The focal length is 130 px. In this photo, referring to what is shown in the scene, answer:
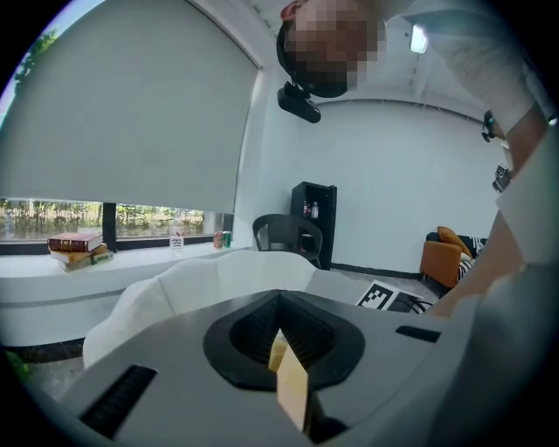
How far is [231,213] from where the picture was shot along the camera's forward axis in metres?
1.177

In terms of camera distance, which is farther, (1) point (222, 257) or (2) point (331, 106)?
(2) point (331, 106)

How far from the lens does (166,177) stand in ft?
2.100

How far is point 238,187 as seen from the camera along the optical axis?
1.177 m

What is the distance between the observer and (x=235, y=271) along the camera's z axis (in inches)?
21.77

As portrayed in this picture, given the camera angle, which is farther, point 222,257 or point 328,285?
point 222,257

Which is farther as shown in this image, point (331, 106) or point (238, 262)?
point (331, 106)

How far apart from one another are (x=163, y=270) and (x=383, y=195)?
2309 millimetres

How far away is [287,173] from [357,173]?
102.5 cm

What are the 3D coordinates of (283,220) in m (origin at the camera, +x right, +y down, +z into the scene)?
(0.035, -0.033, 1.198)

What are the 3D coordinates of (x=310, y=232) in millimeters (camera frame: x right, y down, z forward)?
(267, 75, 1122)

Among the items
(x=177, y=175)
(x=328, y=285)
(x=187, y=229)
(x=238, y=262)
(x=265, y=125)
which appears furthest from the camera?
(x=265, y=125)

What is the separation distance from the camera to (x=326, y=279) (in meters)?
0.486

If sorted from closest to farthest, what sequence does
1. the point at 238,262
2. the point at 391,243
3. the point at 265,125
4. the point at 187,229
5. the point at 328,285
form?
the point at 328,285 < the point at 238,262 < the point at 187,229 < the point at 265,125 < the point at 391,243

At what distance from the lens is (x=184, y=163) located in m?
0.732

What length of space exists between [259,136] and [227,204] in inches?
27.73

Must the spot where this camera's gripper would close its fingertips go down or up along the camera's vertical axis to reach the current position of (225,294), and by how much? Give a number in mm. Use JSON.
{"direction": "down", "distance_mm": 234}

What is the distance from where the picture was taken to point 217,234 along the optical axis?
2.827 ft

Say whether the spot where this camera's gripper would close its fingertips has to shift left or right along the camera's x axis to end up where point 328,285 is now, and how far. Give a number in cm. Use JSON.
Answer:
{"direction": "right", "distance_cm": 17.9}

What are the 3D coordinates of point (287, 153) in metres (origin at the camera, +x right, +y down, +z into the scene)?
(0.106, -0.925, 1.593)

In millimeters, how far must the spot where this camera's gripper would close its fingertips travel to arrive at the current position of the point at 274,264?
504

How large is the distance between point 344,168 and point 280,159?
1004 millimetres

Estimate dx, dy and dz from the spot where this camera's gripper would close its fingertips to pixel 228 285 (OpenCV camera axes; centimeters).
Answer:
(-22.3, 20.4, 39.5)

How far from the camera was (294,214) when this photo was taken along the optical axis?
1.532 metres

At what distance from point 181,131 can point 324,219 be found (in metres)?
1.551

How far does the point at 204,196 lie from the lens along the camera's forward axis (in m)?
0.906

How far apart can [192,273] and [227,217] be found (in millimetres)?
756
